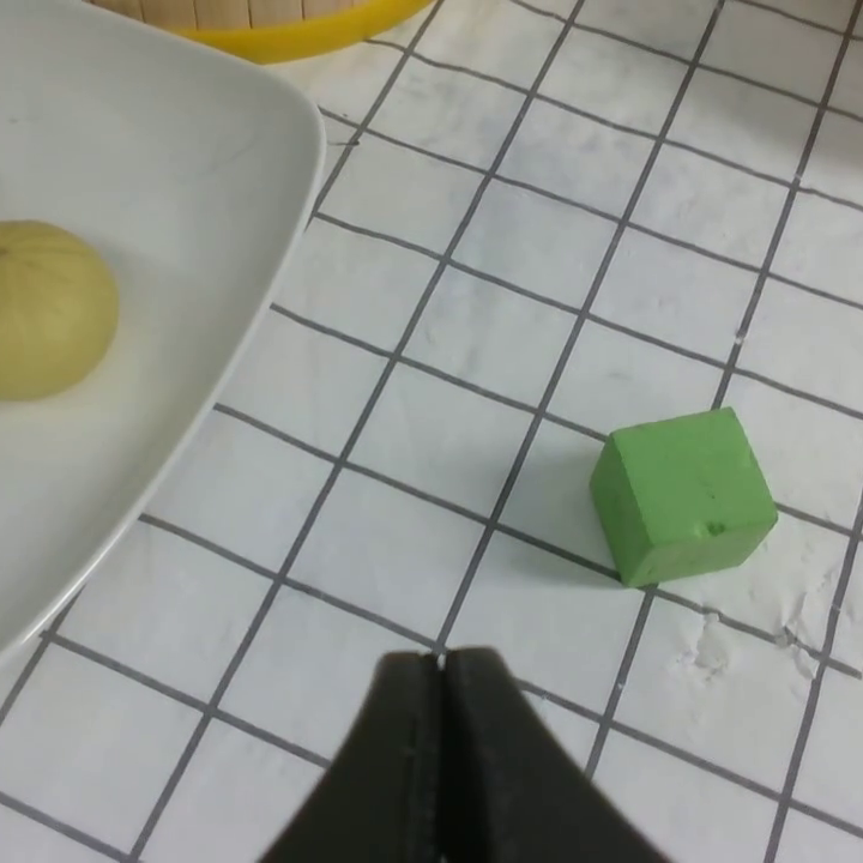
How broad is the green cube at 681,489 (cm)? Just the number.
4.6
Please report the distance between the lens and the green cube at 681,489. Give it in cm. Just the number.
28.5
